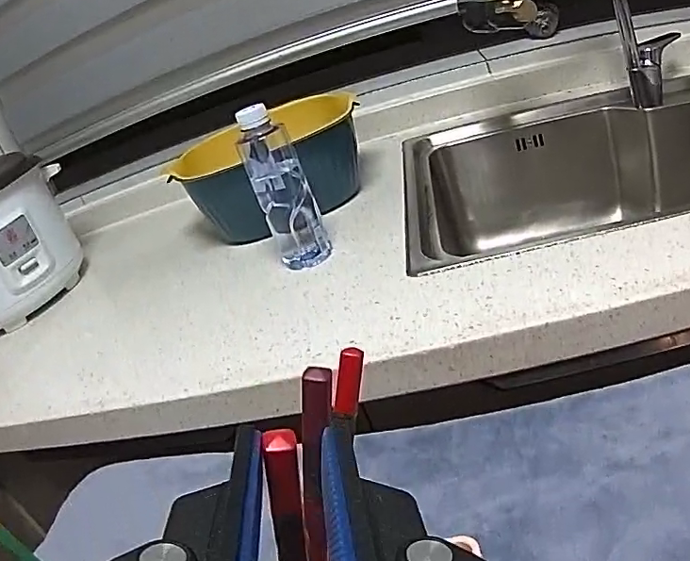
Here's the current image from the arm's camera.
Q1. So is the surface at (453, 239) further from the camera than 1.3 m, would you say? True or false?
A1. false

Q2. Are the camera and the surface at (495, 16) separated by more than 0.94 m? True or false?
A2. false

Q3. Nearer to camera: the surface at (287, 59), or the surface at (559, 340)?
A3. the surface at (559, 340)

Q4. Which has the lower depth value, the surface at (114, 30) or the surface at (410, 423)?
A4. the surface at (410, 423)

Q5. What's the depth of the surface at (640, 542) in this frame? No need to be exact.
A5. 0.29 m

